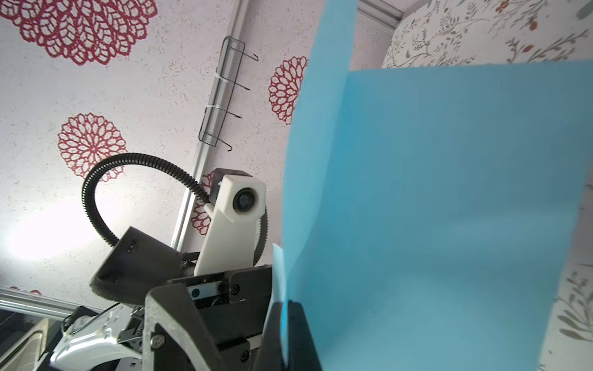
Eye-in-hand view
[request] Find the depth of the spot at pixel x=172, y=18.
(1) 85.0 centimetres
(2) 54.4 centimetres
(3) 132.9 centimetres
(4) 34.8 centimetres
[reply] (2) 54.4 centimetres
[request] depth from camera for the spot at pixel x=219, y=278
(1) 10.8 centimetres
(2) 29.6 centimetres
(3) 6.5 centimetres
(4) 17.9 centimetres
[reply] (4) 17.9 centimetres
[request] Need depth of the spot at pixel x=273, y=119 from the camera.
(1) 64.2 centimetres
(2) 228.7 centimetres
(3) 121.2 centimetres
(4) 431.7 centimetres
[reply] (1) 64.2 centimetres
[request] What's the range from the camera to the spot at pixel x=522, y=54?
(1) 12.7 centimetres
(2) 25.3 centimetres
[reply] (2) 25.3 centimetres
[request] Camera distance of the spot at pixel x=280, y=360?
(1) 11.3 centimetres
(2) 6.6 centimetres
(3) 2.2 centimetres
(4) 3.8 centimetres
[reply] (2) 6.6 centimetres
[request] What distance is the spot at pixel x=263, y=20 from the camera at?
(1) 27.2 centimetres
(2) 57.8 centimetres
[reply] (2) 57.8 centimetres
